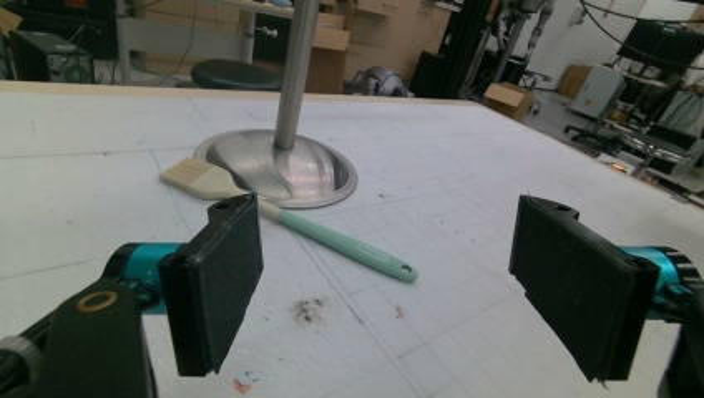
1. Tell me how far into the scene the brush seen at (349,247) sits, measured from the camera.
25 cm, roughly.
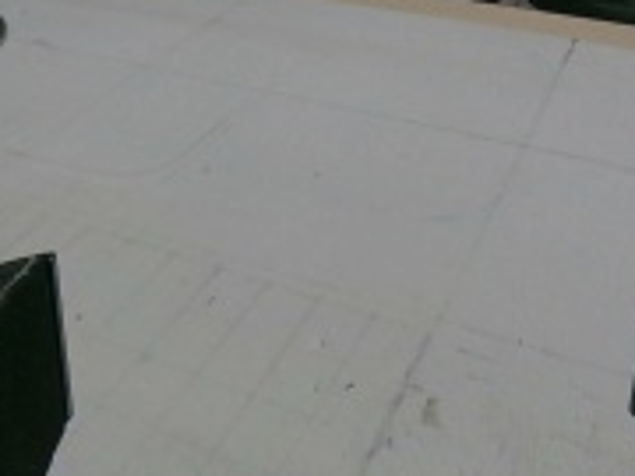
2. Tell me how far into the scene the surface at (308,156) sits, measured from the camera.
33 cm, roughly.
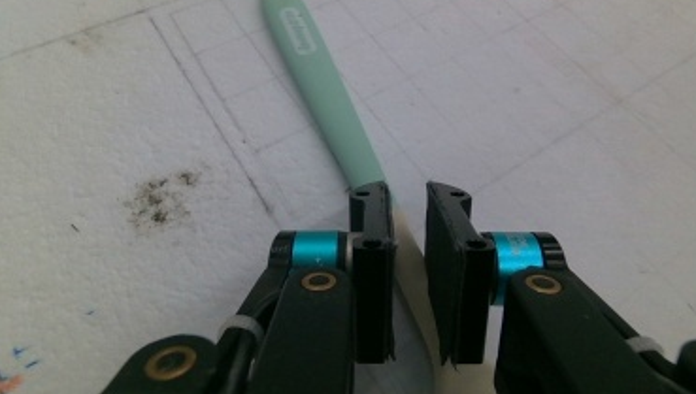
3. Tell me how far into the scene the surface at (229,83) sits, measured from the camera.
14 cm, roughly.
